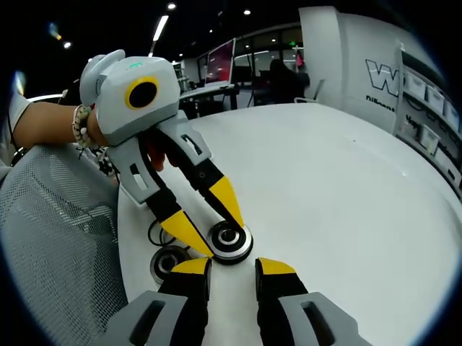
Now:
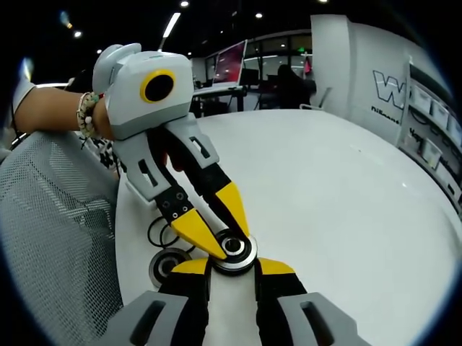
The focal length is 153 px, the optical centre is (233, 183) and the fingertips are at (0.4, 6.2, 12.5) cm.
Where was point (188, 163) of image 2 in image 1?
[182, 160]
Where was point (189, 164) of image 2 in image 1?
[183, 161]
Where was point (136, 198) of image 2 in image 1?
[132, 202]
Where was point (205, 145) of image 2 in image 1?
[197, 142]
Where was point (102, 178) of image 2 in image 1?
[102, 185]
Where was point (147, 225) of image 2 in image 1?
[147, 225]
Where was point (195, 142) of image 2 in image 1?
[187, 140]
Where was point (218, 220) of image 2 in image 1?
[214, 213]
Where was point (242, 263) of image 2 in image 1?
[238, 251]
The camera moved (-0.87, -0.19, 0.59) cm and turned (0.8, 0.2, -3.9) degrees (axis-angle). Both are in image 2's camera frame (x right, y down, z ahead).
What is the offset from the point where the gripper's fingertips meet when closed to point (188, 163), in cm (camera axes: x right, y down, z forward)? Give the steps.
In image 1: (182, 160)
Lens distortion: small
Corrected for the turn = (182, 160) rotated by (-0.8, -0.2, 3.9) degrees = (183, 159)
Shift in x = 183 − 188 = -5 px, too small to triangulate
Depth by eye ≈ 13.2 cm
Right of the camera = (x − centre x) × depth / focal length = (188 − 233) × 13.2 / 153 = -3.9 cm
Down from the camera = (y − centre y) × depth / focal length = (163 − 183) × 13.2 / 153 = -1.7 cm
From the fingertips = (right, down, depth) − fingertips = (-3.9, -1.7, 13.2) − (0.4, 6.2, 12.5) = (-4.3, -7.9, 0.7) cm
Between the fingers? no
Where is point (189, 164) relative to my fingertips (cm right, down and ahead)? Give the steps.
In image 1: (183, 161)
Lens distortion: small
Corrected for the turn = (183, 161) rotated by (-0.8, -0.2, 3.9) degrees = (184, 160)
Shift in x = 184 − 189 = -5 px, too small to triangulate
Depth by eye ≈ 13.2 cm
Right of the camera = (x − centre x) × depth / focal length = (189 − 233) × 13.2 / 153 = -3.8 cm
Down from the camera = (y − centre y) × depth / focal length = (164 − 183) × 13.2 / 153 = -1.6 cm
From the fingertips = (right, down, depth) − fingertips = (-3.8, -1.6, 13.2) − (0.4, 6.2, 12.5) = (-4.2, -7.8, 0.7) cm
Between the fingers? no
